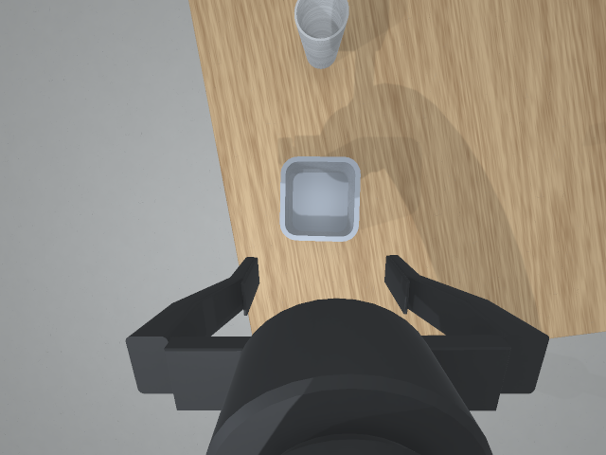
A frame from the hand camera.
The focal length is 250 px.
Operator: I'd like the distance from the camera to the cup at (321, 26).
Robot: 38.7 cm.
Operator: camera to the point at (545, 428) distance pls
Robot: 105.6 cm.
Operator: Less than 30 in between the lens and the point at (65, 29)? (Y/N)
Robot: N.
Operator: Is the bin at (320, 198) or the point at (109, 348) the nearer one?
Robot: The bin at (320, 198).
